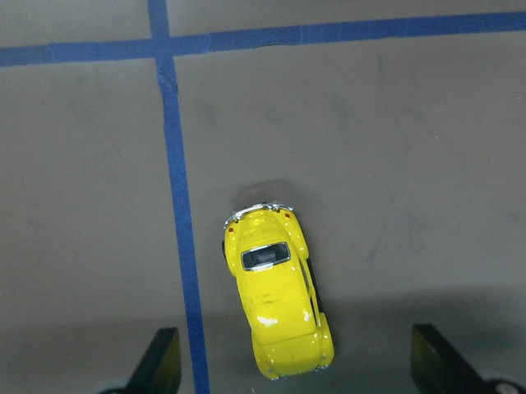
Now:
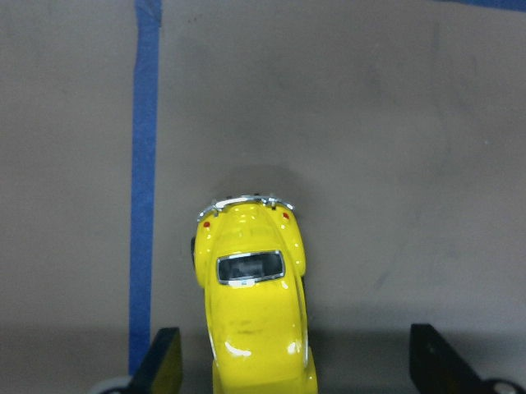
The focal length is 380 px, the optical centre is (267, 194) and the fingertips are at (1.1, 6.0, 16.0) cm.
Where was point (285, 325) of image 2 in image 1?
[295, 294]
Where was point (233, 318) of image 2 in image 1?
[258, 293]
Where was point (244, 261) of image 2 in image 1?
[260, 252]
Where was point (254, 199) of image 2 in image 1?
[262, 207]
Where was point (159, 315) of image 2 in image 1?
[206, 301]
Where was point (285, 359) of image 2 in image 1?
[299, 318]
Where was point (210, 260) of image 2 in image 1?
[237, 255]
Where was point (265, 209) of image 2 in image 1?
[271, 213]
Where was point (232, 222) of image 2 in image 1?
[248, 226]
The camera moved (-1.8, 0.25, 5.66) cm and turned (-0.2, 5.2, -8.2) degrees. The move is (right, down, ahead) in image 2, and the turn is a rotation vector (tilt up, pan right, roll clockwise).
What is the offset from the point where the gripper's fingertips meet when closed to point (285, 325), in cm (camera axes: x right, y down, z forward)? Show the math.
In image 1: (295, 294)
Lens distortion: small
With the camera's turn undone = (295, 294) rotated by (0.2, -5.2, 8.2) degrees = (246, 293)
Shift in x = 246 - 285 = -39 px
Pixels from centre = 246 - 267 = -21 px
Depth = (focal length * move right - pixels from centre * move ahead) / shift = (380 * (-1.8) - (-21) * 5.66) / (-39) = (-684 - (-118.86)) / (-39) = -565.14 / (-39) = 14.5 cm
Right of the camera = (x - centre x) * depth / focal length = (285 - 267) * 14.5 / 380 = 0.7 cm
Down from the camera = (y - centre y) * depth / focal length = (325 - 194) * 14.5 / 380 = 5.0 cm
Offset = (right, down, depth) - fingertips = (0.7, 5.0, 14.5) - (1.1, 6.0, 16.0) = (-0.4, -1.0, -1.5) cm
Would the fingertips close on that exact spot? maybe
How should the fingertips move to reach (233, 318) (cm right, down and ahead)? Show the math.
In image 1: (258, 293)
Lens distortion: small
With the camera's turn undone = (258, 293) rotated by (0.2, -5.2, 8.2) degrees = (209, 288)
Shift in y = 288 - 318 = -30 px
Pixels from centre = 288 - 194 = 94 px
Depth = (focal length * move down - pixels from centre * move ahead) / shift = (380 * 0.25 - 94 * 5.66) / (-30) = (95 - 532.04) / (-30) = -437.04 / (-30) = 14.6 cm
Right of the camera = (x - centre x) * depth / focal length = (233 - 267) * 14.6 / 380 = -1.3 cm
Down from the camera = (y - centre y) * depth / focal length = (318 - 194) * 14.6 / 380 = 4.8 cm
Offset = (right, down, depth) - fingertips = (-1.3, 4.8, 14.6) - (1.1, 6.0, 16.0) = (-2.4, -1.2, -1.4) cm
Would the fingertips close on that exact spot? maybe
